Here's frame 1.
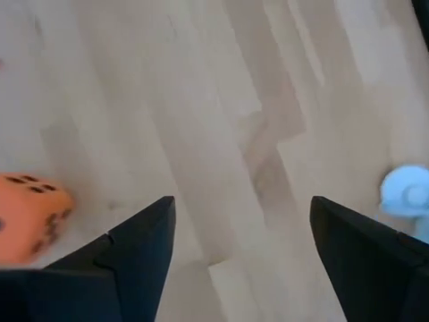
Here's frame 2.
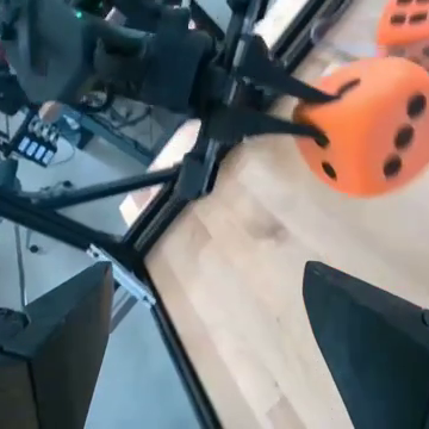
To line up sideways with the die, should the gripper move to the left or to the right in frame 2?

right

